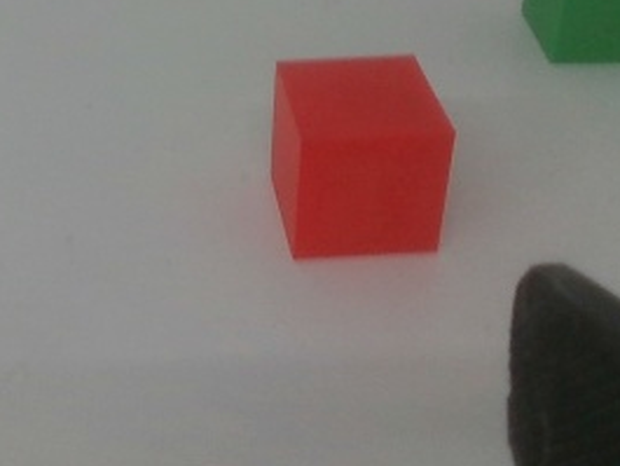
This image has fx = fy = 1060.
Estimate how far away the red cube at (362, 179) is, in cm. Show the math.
True span ≈ 6.8 cm
Edge pixels: (358, 60), (366, 254)
Span in the image = √((366 - 358)² + (254 - 60)²) = 194 px
Depth = focal length · true span / span in the image = 1060 · 6.8 / 194 = 37.2 cm
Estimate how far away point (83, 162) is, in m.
0.418
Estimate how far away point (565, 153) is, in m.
0.423
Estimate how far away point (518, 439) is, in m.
0.117
